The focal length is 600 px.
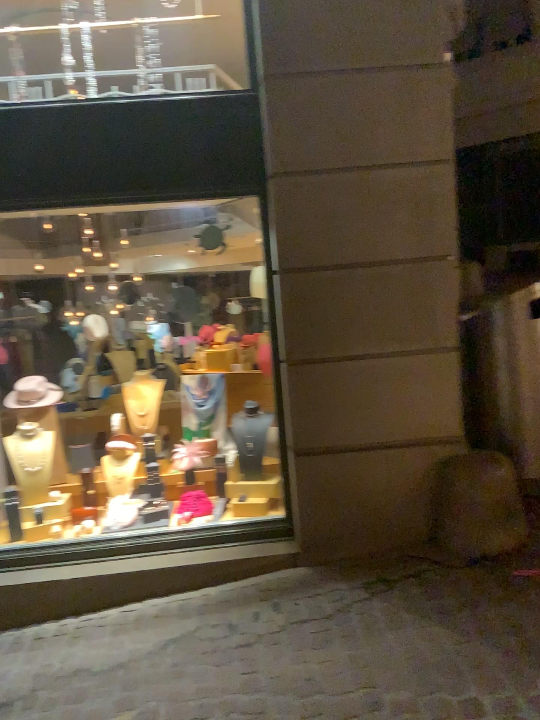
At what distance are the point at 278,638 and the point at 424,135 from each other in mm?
2460

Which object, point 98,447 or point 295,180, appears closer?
point 295,180

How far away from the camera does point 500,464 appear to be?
119 inches

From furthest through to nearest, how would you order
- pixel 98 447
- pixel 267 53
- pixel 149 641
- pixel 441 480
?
pixel 98 447 > pixel 441 480 > pixel 267 53 > pixel 149 641

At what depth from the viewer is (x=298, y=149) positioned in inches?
117

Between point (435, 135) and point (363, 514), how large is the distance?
1979 millimetres

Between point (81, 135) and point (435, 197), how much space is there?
1.83 metres

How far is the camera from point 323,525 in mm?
3172

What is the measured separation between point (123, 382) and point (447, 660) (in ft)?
8.67

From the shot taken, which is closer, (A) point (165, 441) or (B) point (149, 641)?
(B) point (149, 641)

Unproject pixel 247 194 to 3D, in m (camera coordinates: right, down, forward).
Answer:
(-0.11, -0.83, 3.16)

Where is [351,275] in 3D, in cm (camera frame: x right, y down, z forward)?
(42, -39, 305)

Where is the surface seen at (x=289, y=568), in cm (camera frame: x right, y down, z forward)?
(11, 114, 317)

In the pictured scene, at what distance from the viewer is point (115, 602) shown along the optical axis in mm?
3117

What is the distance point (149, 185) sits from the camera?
122 inches

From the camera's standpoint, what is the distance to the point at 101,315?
4172mm

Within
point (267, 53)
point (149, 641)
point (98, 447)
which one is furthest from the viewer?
point (98, 447)

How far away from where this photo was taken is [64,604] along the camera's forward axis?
312 centimetres

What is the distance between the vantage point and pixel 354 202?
3.01 meters

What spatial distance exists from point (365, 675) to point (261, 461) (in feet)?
5.35

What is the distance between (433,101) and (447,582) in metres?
2.32

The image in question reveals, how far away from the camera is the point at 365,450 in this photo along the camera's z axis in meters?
3.14

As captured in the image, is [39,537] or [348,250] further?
[39,537]
